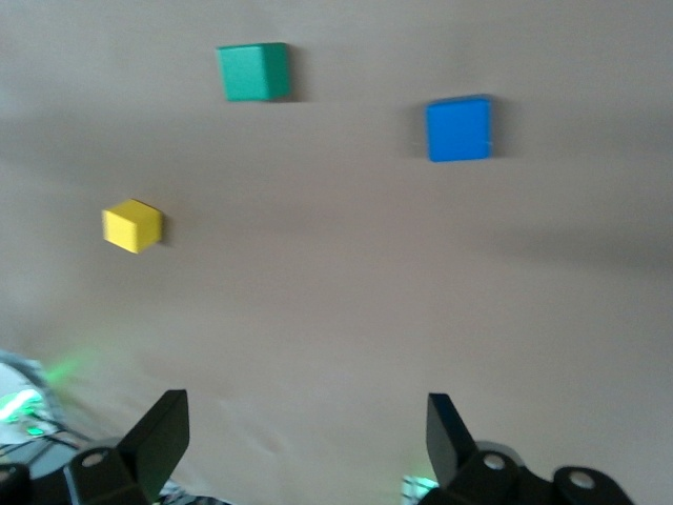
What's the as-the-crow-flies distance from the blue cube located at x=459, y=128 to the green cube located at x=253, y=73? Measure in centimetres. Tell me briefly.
Roughly 20 centimeters in a straight line.

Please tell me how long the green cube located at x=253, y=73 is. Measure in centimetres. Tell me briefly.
Roughly 7 centimeters at its longest.

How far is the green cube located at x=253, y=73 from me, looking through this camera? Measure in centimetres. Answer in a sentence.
Its depth is about 38 centimeters.

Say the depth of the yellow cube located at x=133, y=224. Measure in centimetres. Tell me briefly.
53 centimeters or so.

